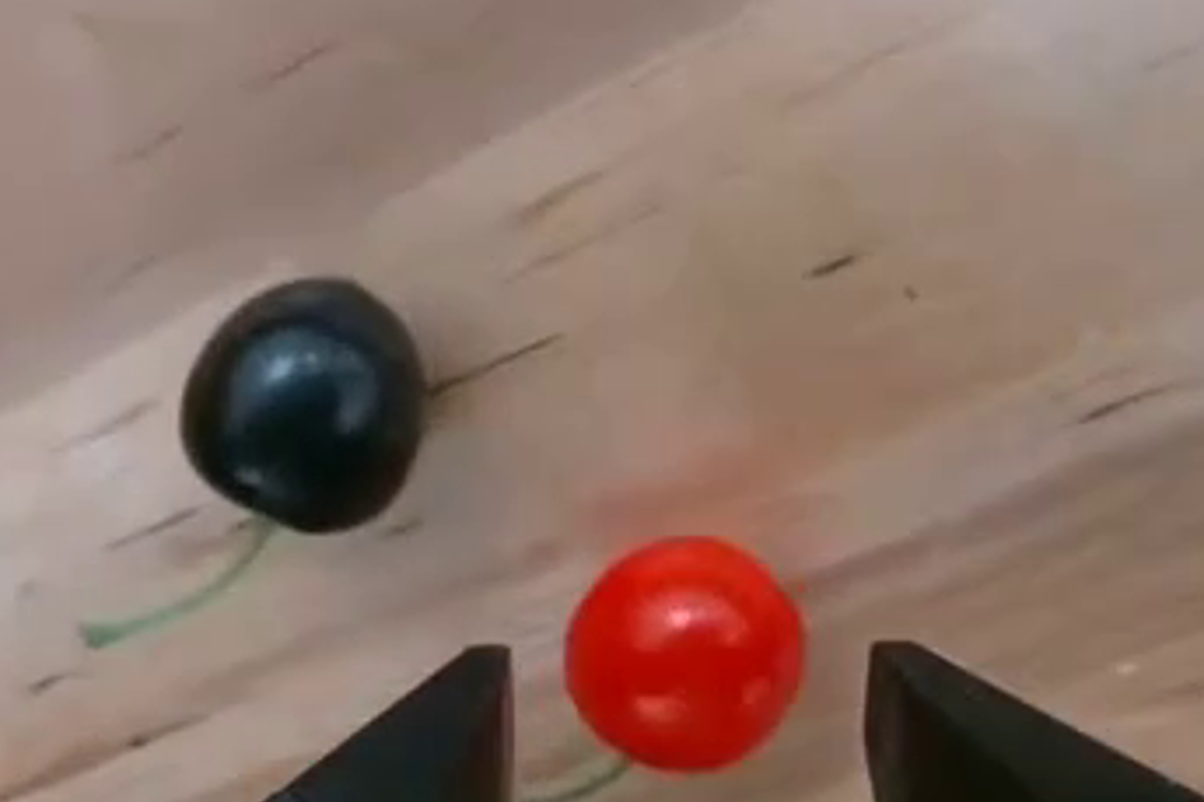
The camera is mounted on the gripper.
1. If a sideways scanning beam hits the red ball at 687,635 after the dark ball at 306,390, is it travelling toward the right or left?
right
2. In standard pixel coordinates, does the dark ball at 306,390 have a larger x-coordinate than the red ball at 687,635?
no
